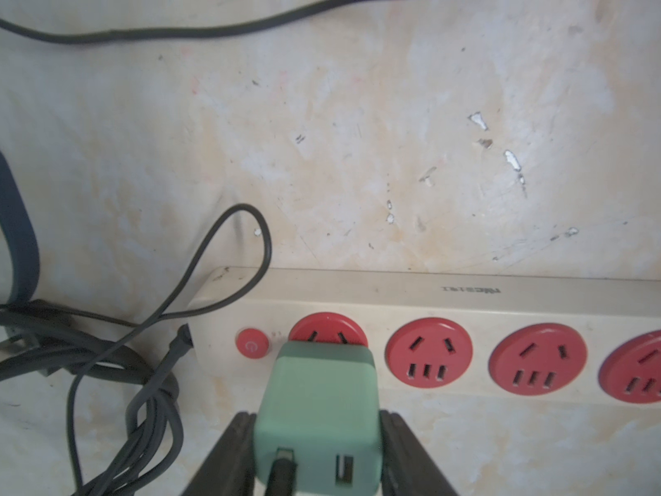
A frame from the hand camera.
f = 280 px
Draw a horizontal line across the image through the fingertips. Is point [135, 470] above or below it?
Point [135, 470] appears below the fingertips in the image.
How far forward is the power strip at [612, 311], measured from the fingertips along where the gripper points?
Counting only the direction the gripper points, the power strip at [612, 311] is ahead of the jaw tips by 2.9cm.
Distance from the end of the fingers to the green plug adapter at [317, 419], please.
The gap from the gripper tips to the green plug adapter at [317, 419] is around 1.5cm.
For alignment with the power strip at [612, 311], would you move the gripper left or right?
The power strip at [612, 311] lies to the gripper's right.
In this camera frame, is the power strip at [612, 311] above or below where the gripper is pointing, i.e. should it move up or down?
In this camera frame, the fingers aim at the power strip at [612, 311] once they move up.
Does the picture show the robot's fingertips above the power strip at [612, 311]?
No.
